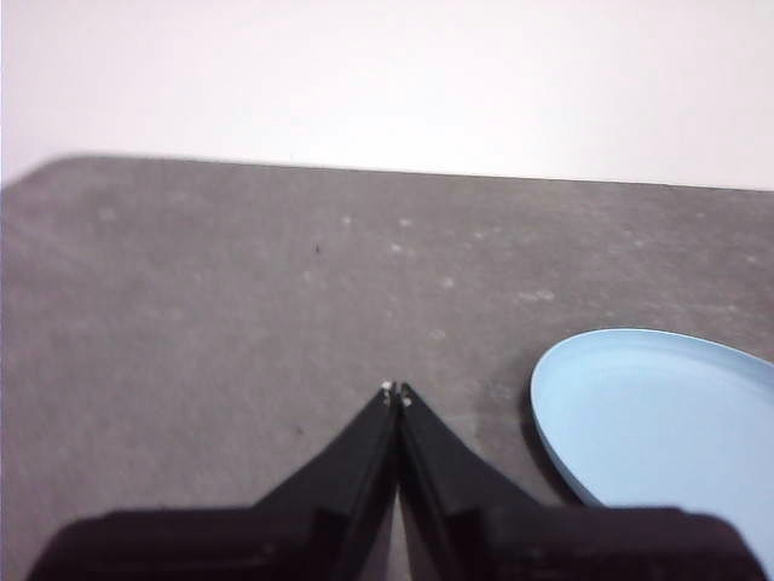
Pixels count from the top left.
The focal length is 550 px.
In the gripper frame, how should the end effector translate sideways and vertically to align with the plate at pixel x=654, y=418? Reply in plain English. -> Go 16.0 centimetres right and 12.1 centimetres down.
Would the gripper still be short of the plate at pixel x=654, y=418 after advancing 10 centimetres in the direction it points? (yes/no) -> Yes.
